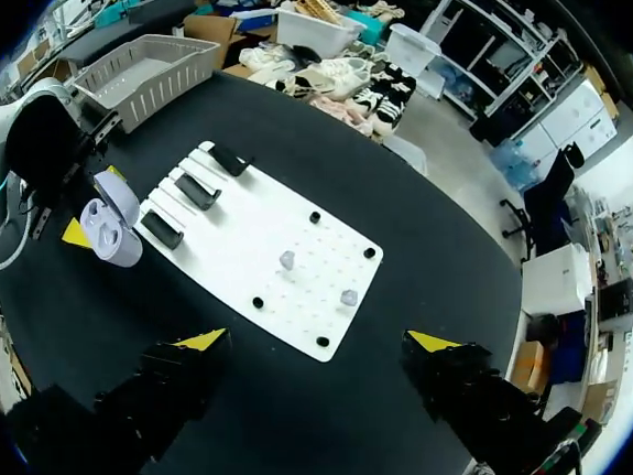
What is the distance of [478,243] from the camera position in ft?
1.207

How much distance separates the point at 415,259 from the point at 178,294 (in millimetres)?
311

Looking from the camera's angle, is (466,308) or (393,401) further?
(466,308)

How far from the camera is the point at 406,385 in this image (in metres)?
0.242

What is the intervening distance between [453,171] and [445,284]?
178.3cm

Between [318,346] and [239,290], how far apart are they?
10.5cm

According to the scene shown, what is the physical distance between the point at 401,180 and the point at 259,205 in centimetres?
23.7

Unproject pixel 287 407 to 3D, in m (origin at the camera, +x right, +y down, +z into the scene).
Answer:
(-0.032, 0.186, 0.204)

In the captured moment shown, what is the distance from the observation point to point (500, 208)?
1.724 meters

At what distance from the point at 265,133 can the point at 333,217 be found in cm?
17.4

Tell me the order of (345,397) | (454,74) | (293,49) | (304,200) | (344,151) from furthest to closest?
1. (454,74)
2. (293,49)
3. (344,151)
4. (304,200)
5. (345,397)

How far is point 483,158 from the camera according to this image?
6.514ft

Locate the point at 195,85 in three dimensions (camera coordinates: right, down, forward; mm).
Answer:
(-242, -309, 347)

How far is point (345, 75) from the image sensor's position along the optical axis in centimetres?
74.6

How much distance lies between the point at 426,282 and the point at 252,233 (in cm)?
24.6

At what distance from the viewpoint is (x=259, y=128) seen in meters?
0.334

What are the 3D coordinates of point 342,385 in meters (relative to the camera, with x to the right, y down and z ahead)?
(0.030, 0.169, 0.227)

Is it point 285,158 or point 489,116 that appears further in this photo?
point 489,116

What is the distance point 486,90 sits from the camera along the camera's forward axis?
172.8 cm

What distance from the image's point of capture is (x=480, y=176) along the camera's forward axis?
1.805 metres

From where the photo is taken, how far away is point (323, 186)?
1.042 ft

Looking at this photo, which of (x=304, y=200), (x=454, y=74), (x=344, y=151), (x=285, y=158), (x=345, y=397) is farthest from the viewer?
(x=454, y=74)
